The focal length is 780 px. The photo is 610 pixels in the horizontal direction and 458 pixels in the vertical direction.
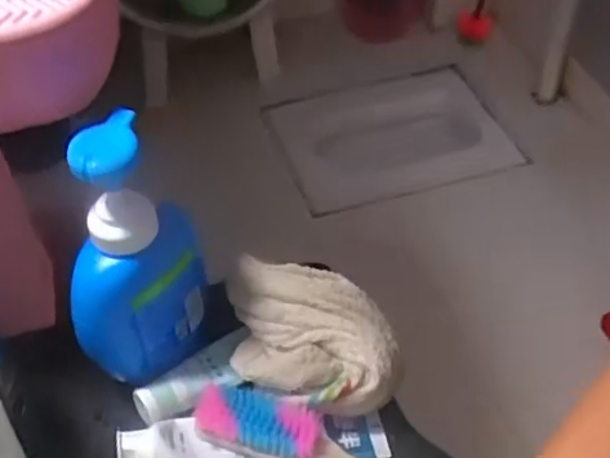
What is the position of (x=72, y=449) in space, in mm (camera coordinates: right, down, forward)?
(-183, 174, 591)

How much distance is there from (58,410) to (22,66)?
0.285 meters

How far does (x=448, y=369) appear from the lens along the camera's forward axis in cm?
231.7

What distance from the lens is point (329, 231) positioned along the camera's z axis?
78.62 inches

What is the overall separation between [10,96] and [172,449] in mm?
265

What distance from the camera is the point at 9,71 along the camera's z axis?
45.8 centimetres

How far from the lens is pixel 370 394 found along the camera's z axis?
1.790ft

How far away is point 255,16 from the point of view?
2117mm

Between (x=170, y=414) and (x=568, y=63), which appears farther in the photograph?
(x=568, y=63)

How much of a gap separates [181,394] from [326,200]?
4.515 feet

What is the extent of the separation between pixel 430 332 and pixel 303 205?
607mm

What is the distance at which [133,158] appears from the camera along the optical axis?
475 millimetres

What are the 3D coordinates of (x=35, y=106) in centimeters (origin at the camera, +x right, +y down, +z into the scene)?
(-17.4, -7.8, 50.0)

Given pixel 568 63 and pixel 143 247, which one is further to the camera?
pixel 568 63

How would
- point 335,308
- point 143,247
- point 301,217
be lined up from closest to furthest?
point 143,247
point 335,308
point 301,217

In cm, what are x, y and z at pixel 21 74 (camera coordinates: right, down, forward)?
(-17.0, -9.2, 46.5)

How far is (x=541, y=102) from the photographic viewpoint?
213.6 cm

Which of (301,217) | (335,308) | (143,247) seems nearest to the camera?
(143,247)

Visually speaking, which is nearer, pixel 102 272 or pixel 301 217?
pixel 102 272

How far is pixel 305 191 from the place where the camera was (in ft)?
6.271

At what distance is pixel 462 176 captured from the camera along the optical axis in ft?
6.521

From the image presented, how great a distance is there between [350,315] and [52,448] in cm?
25.5

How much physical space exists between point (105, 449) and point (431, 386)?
1.850 meters
